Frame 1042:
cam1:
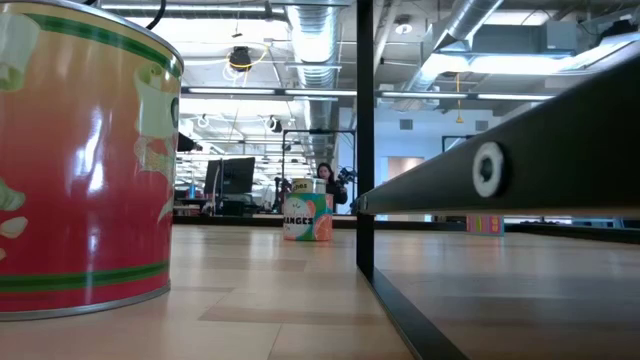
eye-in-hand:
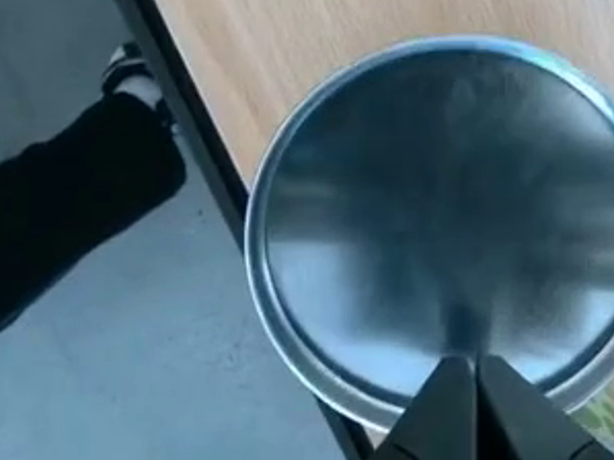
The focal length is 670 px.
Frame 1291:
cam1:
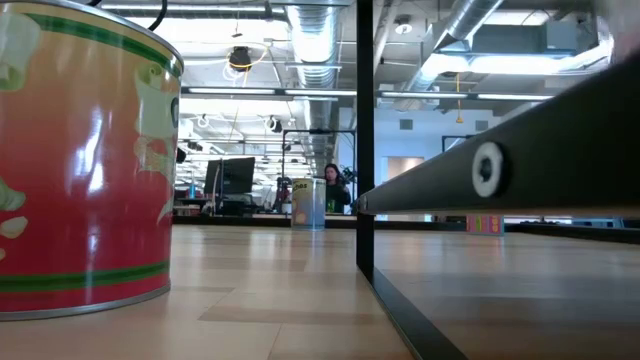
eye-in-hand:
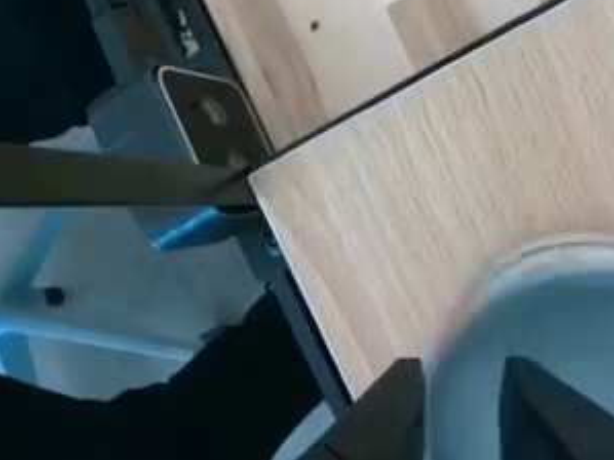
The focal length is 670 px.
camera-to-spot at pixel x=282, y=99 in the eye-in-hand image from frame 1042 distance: 191 mm
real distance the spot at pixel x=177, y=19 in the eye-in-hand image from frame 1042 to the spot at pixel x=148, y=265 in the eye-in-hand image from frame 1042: 879 mm
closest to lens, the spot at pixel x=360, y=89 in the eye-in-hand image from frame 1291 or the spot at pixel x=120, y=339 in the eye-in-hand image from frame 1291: The spot at pixel x=360, y=89 in the eye-in-hand image from frame 1291
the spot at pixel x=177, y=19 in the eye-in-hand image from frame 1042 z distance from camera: 191 mm
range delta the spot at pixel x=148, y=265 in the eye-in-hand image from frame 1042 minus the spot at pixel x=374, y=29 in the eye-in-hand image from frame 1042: 859 mm
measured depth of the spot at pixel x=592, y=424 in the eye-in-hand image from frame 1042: 199 mm
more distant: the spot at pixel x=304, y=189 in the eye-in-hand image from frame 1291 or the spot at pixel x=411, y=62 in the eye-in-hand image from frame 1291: The spot at pixel x=411, y=62 in the eye-in-hand image from frame 1291
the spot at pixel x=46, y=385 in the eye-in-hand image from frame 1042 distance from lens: 1120 mm
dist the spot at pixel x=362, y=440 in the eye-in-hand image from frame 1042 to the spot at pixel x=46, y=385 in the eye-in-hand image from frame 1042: 1013 mm
